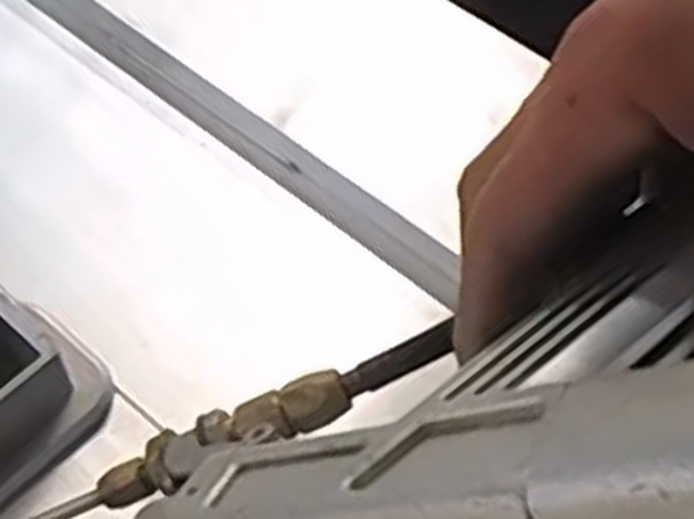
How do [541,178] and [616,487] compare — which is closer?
[616,487]

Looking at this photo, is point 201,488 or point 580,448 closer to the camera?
point 580,448

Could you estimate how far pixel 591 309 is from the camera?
22.7 cm

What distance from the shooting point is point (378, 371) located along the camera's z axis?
28.5 centimetres

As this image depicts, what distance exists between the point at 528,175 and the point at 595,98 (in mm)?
21

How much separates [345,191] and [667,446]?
0.792ft

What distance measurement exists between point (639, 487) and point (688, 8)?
9.8 cm

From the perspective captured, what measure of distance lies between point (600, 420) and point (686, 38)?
0.255 feet

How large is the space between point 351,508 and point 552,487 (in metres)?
0.041

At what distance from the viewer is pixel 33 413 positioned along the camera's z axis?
13.10 inches

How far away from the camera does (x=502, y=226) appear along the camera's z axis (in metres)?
0.238

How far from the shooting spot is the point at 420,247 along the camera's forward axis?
0.395 m

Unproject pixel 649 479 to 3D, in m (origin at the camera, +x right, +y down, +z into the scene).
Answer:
(0.047, 0.034, 0.169)

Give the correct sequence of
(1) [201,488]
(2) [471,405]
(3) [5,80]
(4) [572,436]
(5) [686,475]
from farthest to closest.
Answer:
1. (3) [5,80]
2. (1) [201,488]
3. (2) [471,405]
4. (4) [572,436]
5. (5) [686,475]

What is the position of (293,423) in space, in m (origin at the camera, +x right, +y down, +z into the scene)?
(-0.015, 0.044, 0.286)

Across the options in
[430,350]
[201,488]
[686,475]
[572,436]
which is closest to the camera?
[686,475]

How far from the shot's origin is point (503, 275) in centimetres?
24.2

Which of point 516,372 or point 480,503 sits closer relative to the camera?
point 480,503

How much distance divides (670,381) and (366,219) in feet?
0.731

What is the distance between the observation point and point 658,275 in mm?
227

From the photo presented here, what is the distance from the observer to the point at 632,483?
17.0cm

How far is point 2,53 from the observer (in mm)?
443

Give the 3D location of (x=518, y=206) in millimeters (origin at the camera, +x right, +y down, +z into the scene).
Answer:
(37, -11, 236)
